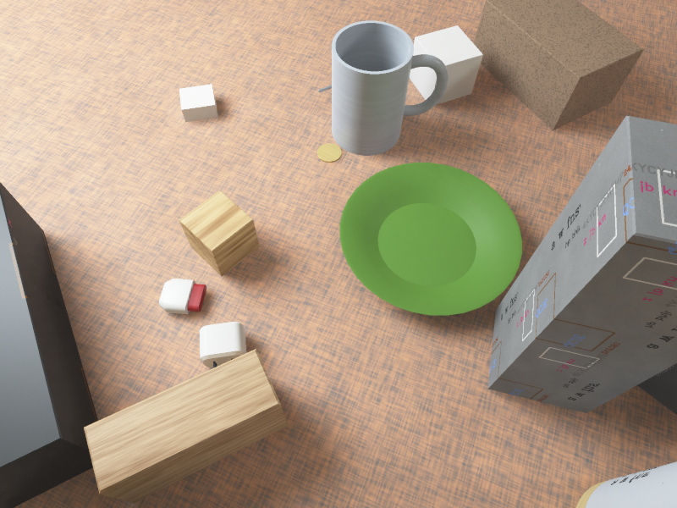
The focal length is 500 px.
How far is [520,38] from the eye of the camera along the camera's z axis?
481mm

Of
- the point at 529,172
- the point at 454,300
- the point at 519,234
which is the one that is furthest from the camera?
the point at 529,172

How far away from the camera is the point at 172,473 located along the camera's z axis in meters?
0.310

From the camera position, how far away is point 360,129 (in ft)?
1.473

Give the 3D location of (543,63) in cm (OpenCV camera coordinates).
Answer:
(19.1, -17.8, 46.9)

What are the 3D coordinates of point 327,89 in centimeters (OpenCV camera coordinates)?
(-1.2, -16.6, 50.8)

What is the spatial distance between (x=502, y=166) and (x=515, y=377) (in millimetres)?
218

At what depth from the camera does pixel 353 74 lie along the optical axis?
402 millimetres

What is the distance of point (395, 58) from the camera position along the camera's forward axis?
1.470ft

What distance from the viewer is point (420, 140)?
48.8 centimetres

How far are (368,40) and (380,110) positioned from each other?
0.068 m

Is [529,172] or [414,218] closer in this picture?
[414,218]

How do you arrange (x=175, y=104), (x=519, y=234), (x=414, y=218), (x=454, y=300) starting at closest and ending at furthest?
1. (x=454, y=300)
2. (x=519, y=234)
3. (x=414, y=218)
4. (x=175, y=104)

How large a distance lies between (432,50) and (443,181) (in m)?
0.137

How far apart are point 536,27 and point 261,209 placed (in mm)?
312

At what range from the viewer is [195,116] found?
1.619 feet

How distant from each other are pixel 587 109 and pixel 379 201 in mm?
242

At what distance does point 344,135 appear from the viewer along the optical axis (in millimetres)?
465

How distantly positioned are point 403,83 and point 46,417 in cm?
34.8

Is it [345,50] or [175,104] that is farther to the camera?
[175,104]

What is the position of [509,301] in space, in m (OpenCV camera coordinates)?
(0.121, 0.034, 0.356)

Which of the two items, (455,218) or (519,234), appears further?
(455,218)

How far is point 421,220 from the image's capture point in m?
0.435
